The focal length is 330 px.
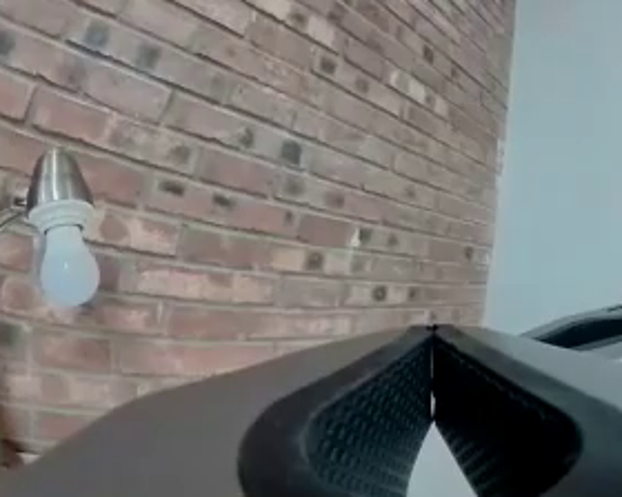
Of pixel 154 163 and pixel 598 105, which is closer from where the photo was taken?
pixel 154 163

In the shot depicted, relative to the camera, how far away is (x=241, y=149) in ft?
1.767

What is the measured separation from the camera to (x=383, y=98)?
0.654 m

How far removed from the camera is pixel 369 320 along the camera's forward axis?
2.368ft

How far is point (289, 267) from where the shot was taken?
0.614 metres

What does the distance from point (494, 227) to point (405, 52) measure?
1.985 feet

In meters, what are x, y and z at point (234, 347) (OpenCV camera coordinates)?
(-0.127, 0.161, 0.583)

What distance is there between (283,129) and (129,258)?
305mm

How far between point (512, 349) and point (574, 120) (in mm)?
1016

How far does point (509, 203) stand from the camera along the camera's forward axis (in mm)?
903

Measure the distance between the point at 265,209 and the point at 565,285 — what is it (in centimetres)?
78.4

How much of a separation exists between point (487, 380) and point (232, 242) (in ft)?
1.671

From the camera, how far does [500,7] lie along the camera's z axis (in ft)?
2.737

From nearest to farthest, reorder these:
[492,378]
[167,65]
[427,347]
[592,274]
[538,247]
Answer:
[492,378] < [427,347] < [167,65] < [592,274] < [538,247]

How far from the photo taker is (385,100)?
2.162 feet

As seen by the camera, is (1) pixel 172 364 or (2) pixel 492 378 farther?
(1) pixel 172 364

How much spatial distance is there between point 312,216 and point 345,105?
0.224 m

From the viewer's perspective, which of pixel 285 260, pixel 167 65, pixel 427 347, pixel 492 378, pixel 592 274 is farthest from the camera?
pixel 592 274

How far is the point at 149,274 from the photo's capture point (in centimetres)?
50.5

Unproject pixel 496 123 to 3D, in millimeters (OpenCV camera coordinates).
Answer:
(563, -385, 880)

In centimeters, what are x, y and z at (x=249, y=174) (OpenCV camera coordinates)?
(-10.1, -11.6, 55.3)

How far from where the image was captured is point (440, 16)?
70.2cm
